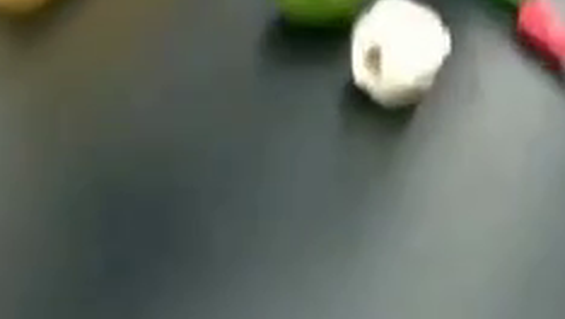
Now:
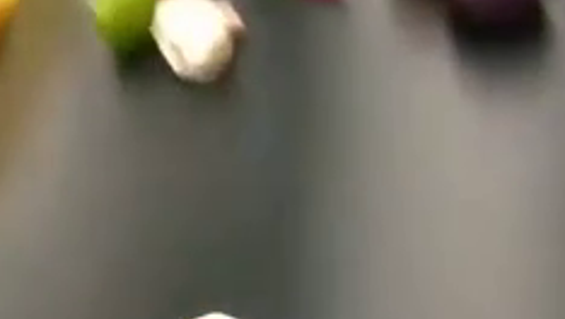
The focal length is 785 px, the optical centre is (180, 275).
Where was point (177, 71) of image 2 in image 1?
[360, 79]
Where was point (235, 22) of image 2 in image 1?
[448, 52]
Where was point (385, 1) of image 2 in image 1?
out of view
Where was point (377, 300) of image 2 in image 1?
out of view
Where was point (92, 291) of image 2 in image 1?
out of view
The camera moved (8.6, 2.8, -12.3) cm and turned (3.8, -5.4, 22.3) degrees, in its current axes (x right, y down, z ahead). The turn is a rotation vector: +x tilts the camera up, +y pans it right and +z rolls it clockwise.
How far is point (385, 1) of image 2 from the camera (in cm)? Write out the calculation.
In image 1: out of view, so can't triangulate
Depth ≈ 51.4 cm
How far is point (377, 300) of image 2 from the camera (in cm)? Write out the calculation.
In image 1: out of view, so can't triangulate
Depth ≈ 38.5 cm
